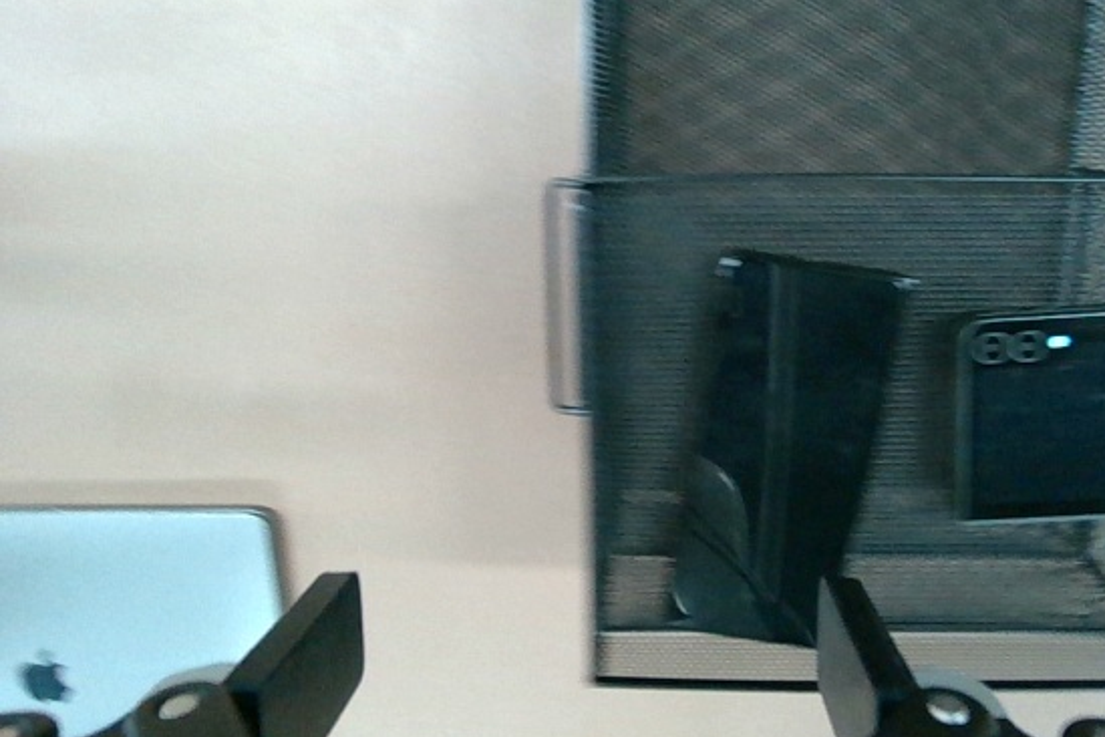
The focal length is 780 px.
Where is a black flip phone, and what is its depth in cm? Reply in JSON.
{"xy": [1053, 385], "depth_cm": 29.0}
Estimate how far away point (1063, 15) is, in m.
0.391
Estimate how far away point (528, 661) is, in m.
0.479
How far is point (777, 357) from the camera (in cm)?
28.9
